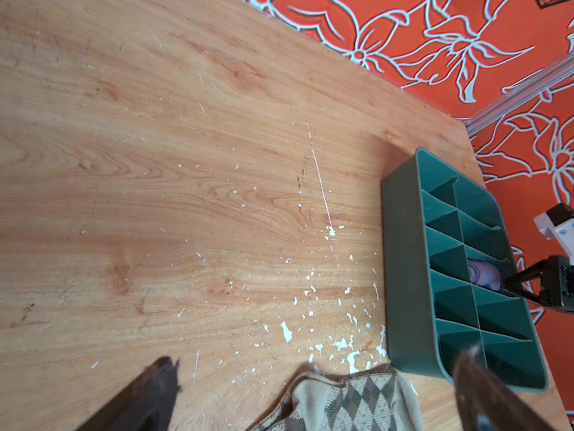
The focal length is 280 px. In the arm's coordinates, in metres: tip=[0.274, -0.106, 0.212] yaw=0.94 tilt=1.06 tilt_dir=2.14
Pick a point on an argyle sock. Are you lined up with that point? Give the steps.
Argyle sock: pixel (334, 423)
Where the gripper would land if lowered vertically: (183, 370)
Error right in the picture: about -0.009 m, after correcting for the viewing angle (in raw pixels, the point is right of the landing spot)
Error up in the picture: about -0.009 m
Picture right, in the arm's axes = (cos(yaw), sin(yaw)) = (cos(0.94), sin(0.94)) = (0.590, 0.808)
Picture up, in the arm's axes = (-sin(yaw), cos(yaw)) = (-0.808, 0.590)
Move = error right * picture right + error up * picture up = -0.009 * (0.590, 0.808) + (-0.009) * (-0.808, 0.590) = (0.002, -0.013) m
Goal = tip + move = (0.274, -0.106) + (0.002, -0.013) = (0.276, -0.119) m
Distance to move = sqrt(0.002^2 + (-0.013)^2) = 0.013 m
Lined up (within 0.02 m)? 0.013 < 0.02, so yes
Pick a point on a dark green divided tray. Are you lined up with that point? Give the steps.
Dark green divided tray: pixel (442, 215)
Where the gripper would land if lowered vertically: (183, 370)
Error right in the picture: about 0.363 m
Error up in the picture: about 0.215 m
Picture right, in the arm's axes = (cos(yaw), sin(yaw)) = (cos(0.94), sin(0.94)) = (0.590, 0.808)
Picture up, in the arm's axes = (-sin(yaw), cos(yaw)) = (-0.808, 0.590)
Move = error right * picture right + error up * picture up = 0.363 * (0.590, 0.808) + 0.215 * (-0.808, 0.590) = (0.040, 0.420) m
Goal = tip + move = (0.274, -0.106) + (0.040, 0.420) = (0.314, 0.314) m
Distance to move = sqrt(0.040^2 + 0.420^2) = 0.422 m
Lined up (within 0.02 m)? 0.422 >= 0.02, so no
